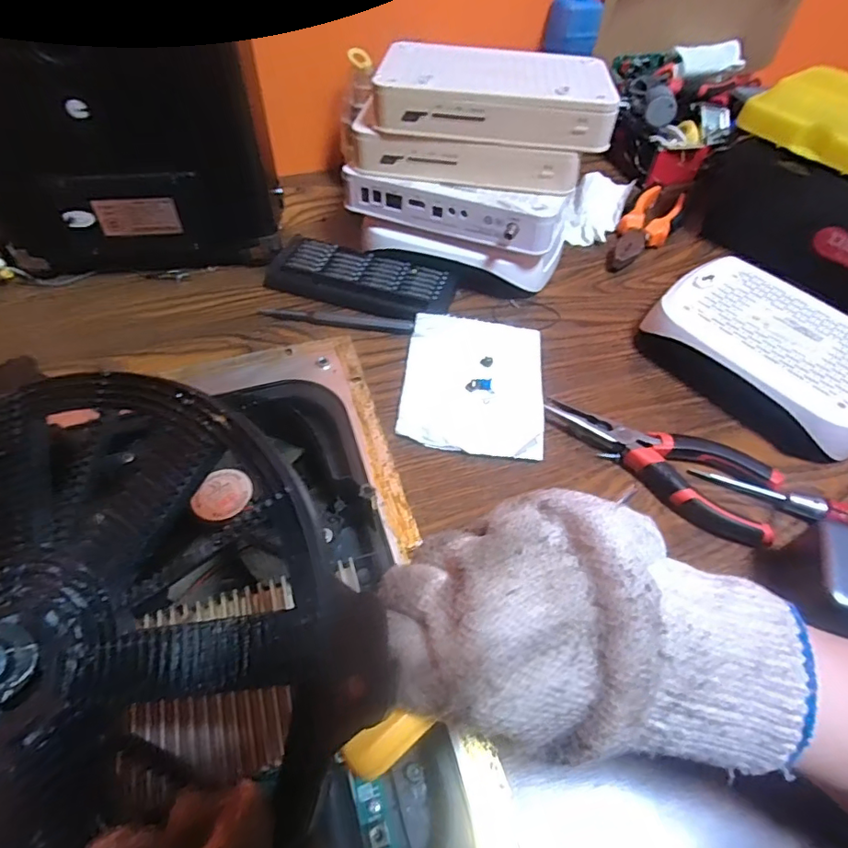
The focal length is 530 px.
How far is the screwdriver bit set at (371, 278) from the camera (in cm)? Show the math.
Edge pixels: (271, 261), (452, 302)
Real size across the line of sight ~ 15.9 cm
Size in the image = sqrt((452 - 271)**2 + (302 - 261)**2) = 186 px
Depth = focal length * real size / size in the image = 530 * 15.9 / 186 = 45.3 cm
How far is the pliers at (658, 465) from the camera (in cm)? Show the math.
Edge pixels: (547, 398), (771, 488)
Real size across the line of sight ~ 16.2 cm
Size in the image = sqrt((771 - 547)**2 + (488 - 398)**2) = 241 px
Depth = focal length * real size / size in the image = 530 * 16.2 / 241 = 35.6 cm
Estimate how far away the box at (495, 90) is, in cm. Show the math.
Edge pixels: (371, 82), (619, 107)
Real size across the line of sight ~ 19.7 cm
Size in the image = sqrt((619 - 371)**2 + (107 - 82)**2) = 249 px
Depth = focal length * real size / size in the image = 530 * 19.7 / 249 = 41.9 cm
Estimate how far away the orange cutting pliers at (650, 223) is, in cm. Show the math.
Edge pixels: (673, 187), (614, 273)
Real size across the line of sight ~ 10.1 cm
Size in the image = sqrt((673 - 614)**2 + (273 - 187)**2) = 104 px
Depth = focal length * real size / size in the image = 530 * 10.1 / 104 = 51.5 cm
